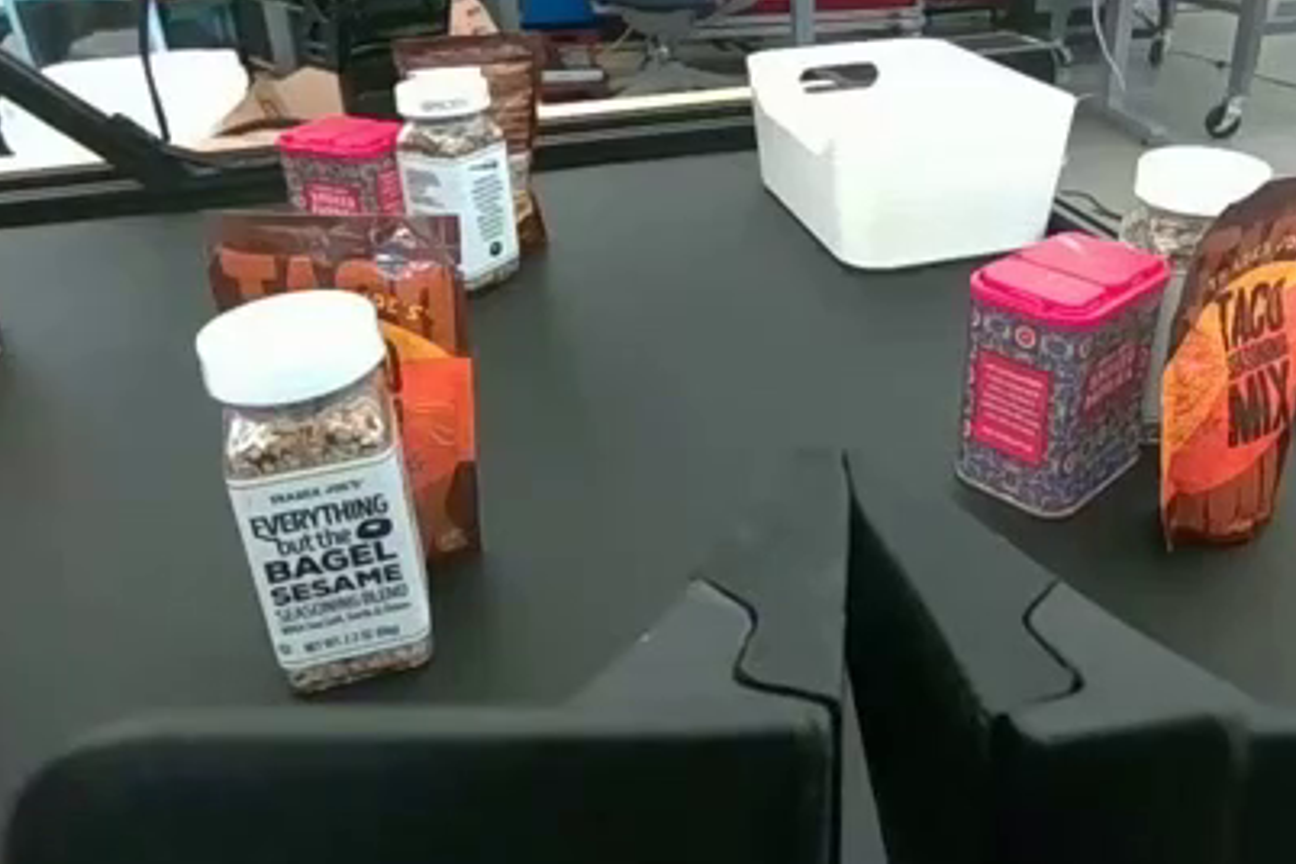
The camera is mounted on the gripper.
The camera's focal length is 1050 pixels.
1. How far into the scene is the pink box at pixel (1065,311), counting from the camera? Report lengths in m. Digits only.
0.332
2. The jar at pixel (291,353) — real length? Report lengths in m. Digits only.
0.110
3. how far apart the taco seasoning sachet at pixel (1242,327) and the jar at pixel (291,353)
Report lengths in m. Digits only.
0.279
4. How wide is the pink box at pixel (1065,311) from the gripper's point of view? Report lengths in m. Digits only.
0.063
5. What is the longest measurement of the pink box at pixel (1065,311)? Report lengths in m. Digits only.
0.097
